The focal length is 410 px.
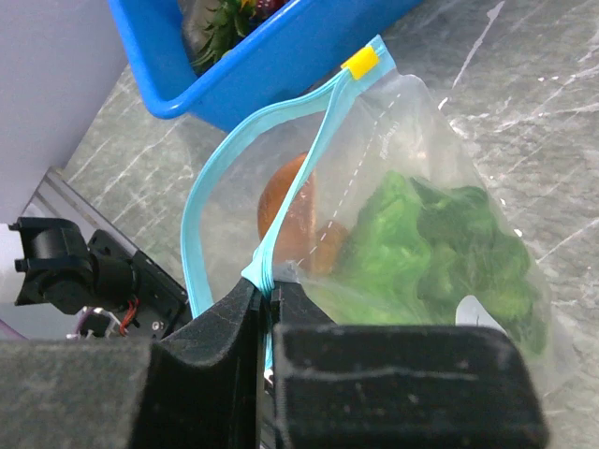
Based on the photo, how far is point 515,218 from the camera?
34.7cm

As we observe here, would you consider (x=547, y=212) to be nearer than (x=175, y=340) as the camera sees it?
No

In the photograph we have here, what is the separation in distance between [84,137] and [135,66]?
285 millimetres

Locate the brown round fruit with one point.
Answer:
(273, 198)

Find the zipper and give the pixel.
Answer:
[194,224]

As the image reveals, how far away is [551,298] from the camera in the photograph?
0.32 metres

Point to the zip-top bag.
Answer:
(464, 159)

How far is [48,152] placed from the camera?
0.65m

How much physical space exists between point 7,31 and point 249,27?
1.110ft

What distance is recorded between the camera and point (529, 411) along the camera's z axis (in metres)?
0.03

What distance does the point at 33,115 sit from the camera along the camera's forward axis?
1.979ft

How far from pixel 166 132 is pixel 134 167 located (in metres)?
0.07

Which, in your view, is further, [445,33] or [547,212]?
[445,33]

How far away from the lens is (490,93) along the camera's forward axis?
0.39 metres

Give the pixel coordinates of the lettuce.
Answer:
(436, 243)

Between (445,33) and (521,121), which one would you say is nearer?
(521,121)

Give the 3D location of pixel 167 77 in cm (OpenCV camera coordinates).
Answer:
(-14.8, -16.4, 44.6)

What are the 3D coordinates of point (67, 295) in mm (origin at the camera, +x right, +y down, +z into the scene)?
(-237, 72, 406)

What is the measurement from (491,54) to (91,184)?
55.8 centimetres

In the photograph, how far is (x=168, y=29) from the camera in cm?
53.3

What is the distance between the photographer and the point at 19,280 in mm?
366
